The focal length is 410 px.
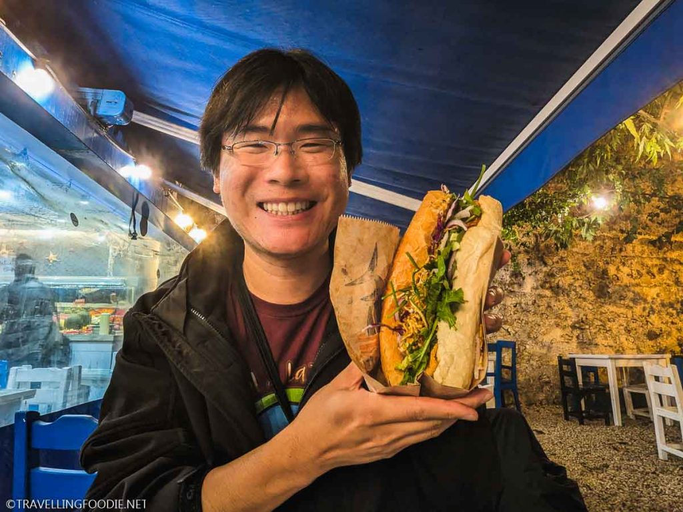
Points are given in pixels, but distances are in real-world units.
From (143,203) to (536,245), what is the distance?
752 centimetres

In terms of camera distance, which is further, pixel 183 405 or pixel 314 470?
pixel 183 405

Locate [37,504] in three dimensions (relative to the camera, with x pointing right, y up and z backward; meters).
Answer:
(-1.46, -1.19, -1.96)

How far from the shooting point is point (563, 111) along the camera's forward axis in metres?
2.10

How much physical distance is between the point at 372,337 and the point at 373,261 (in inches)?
8.7

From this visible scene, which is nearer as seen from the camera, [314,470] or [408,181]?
[314,470]

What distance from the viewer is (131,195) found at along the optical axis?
4.49 m

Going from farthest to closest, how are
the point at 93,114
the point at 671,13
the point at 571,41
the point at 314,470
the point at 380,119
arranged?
the point at 93,114, the point at 380,119, the point at 571,41, the point at 671,13, the point at 314,470

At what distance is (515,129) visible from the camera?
8.11ft

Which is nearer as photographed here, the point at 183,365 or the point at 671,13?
the point at 183,365

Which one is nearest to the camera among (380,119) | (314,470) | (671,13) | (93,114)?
(314,470)

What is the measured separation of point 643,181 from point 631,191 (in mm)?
828

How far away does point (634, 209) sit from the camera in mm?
8812

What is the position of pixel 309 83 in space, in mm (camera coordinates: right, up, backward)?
(-99, 527, -1252)

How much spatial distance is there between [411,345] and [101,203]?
13.2 ft

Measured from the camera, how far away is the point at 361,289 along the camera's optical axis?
1163 millimetres

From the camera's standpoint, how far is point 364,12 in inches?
75.7

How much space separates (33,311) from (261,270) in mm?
2739

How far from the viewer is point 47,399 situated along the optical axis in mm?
3223

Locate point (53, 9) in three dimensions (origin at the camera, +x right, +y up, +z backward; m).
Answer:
(-1.95, 1.68, -2.79)

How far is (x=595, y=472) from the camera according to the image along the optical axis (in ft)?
16.0

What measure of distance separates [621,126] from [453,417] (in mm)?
6097

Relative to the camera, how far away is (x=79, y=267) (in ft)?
12.6
